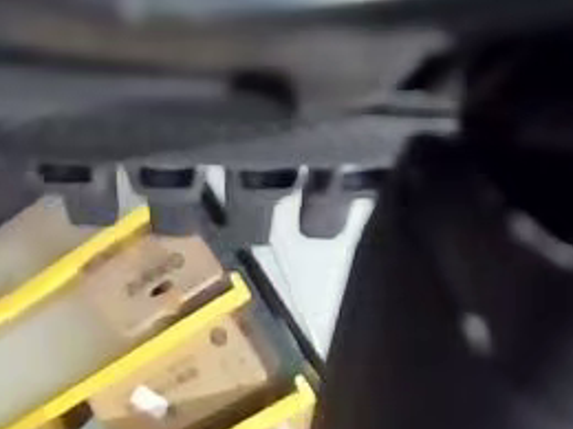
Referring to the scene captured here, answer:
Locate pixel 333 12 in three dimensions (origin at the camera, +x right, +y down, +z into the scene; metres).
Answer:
(0.003, -0.014, 0.052)

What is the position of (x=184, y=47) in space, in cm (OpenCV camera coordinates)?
(-0.8, -1.3, 5.3)

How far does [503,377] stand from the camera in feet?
0.164

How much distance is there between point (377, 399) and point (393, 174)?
0.065 ft

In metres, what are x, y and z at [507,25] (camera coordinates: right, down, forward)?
(0.016, -0.014, 0.056)

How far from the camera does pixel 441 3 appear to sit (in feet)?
0.174

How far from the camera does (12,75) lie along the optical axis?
0.055m

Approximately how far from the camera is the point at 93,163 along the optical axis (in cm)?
8.1

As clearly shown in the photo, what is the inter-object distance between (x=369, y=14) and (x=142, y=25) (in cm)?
1.7

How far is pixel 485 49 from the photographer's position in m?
0.057

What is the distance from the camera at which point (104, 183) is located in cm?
9.1

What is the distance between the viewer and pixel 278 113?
0.064 metres

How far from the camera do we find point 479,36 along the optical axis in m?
0.056

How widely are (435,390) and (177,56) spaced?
0.109 feet

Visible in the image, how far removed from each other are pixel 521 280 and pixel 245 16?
0.027 m

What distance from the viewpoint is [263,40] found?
0.176ft

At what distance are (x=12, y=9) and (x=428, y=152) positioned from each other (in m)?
0.034
